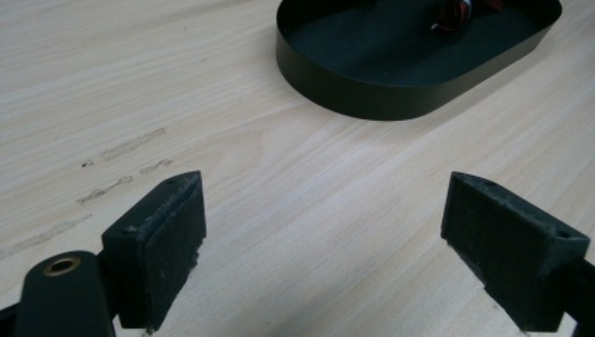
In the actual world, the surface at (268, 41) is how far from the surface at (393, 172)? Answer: They're about 16.2 centimetres apart.
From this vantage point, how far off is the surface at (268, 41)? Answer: Estimated at 27.0 centimetres.
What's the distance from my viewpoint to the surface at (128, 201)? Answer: The depth is 17.2 centimetres.
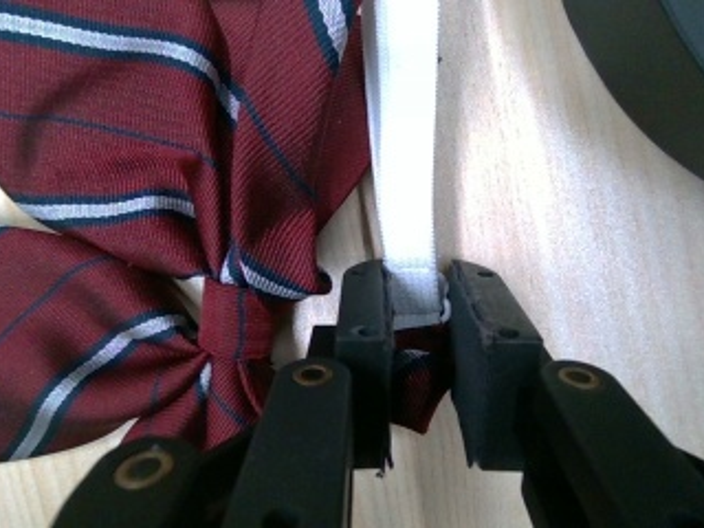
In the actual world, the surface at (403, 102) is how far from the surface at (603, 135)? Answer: They're about 4.9 centimetres apart.
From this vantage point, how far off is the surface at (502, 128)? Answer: Estimated at 10.3 centimetres.
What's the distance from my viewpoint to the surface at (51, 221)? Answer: The depth is 10.5 centimetres.
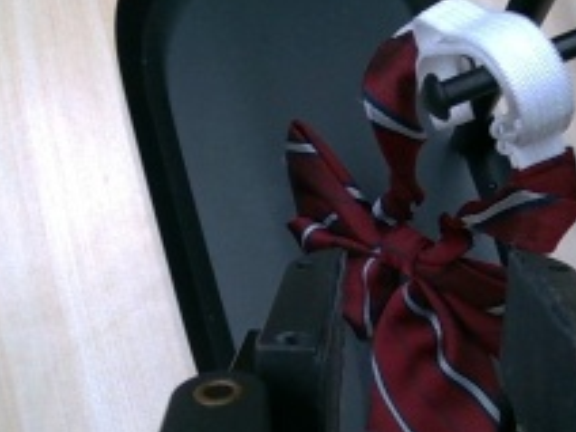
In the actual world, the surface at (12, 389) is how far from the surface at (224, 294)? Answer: They're about 10.7 centimetres apart.
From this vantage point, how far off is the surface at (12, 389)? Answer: Estimated at 28.7 centimetres.
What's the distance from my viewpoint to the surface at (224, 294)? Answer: The depth is 28.3 centimetres.
